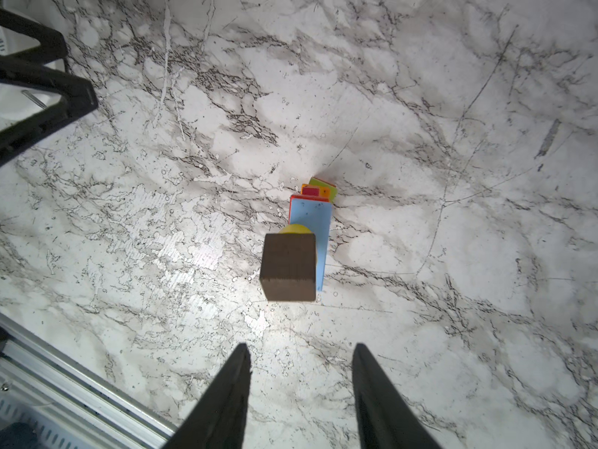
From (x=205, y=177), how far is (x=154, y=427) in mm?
338

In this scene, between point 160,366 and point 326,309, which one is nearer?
point 326,309

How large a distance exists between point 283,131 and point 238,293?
200 mm

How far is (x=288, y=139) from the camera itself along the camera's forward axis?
29.9 centimetres

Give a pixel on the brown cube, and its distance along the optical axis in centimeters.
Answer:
[289, 266], 13.4 centimeters

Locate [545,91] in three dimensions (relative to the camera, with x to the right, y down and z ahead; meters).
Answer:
(0.278, -0.140, 0.273)

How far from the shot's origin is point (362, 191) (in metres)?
0.301

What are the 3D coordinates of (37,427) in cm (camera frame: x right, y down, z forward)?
(-37.4, 27.2, 37.4)

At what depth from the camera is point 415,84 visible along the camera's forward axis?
0.281 m

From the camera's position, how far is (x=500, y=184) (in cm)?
29.0

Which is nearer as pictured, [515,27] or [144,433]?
[515,27]

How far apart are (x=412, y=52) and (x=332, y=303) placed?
29.4 centimetres

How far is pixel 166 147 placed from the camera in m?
0.310

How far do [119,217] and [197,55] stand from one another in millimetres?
213

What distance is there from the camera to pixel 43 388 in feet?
1.209

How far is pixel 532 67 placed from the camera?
0.888ft

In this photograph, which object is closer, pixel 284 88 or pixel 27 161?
pixel 284 88

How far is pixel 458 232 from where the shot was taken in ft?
0.986
